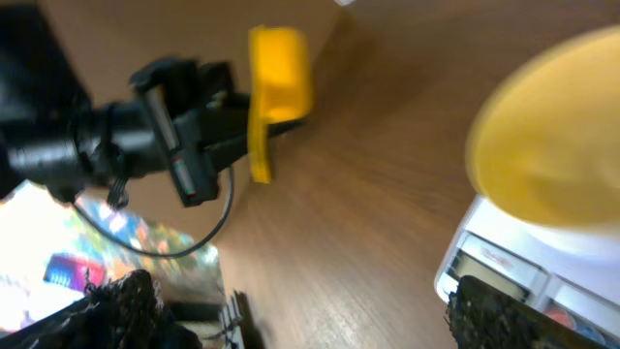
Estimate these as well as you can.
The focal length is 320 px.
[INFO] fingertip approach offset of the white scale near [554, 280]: 0.08 m.
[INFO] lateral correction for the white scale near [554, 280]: Right.
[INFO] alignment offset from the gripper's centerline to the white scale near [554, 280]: 0.16 m right, then 0.07 m down.
